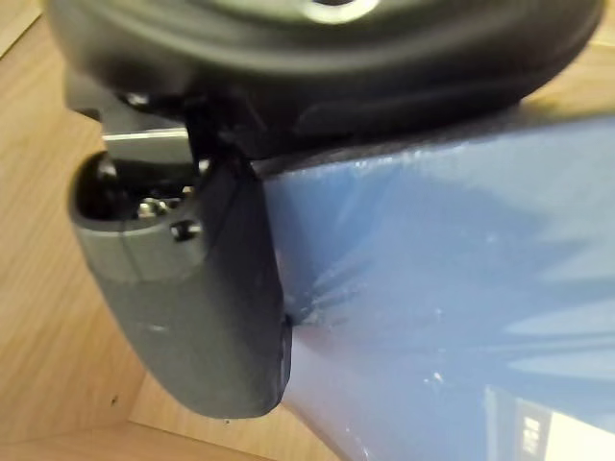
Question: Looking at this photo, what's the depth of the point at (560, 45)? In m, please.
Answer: 0.042 m or so.

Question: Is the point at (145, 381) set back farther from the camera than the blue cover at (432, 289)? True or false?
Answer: True

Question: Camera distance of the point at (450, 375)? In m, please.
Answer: 0.082 m or so.

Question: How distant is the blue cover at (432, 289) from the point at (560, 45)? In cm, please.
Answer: About 5.1 cm.

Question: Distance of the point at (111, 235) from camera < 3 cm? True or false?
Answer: False

